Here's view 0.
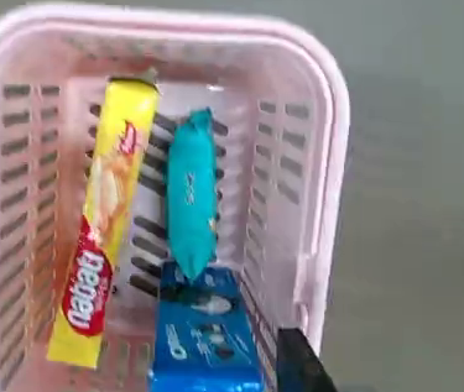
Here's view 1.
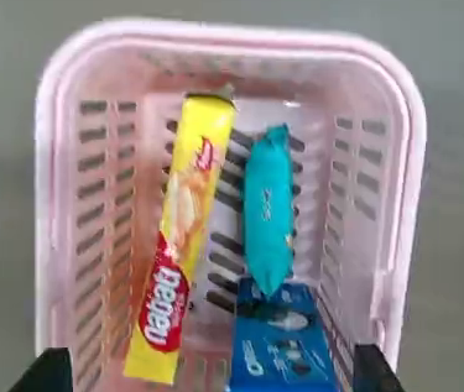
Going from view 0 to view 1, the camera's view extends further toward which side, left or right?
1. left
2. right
1
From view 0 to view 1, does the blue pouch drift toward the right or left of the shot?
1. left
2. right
2
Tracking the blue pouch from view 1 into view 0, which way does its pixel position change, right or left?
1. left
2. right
1
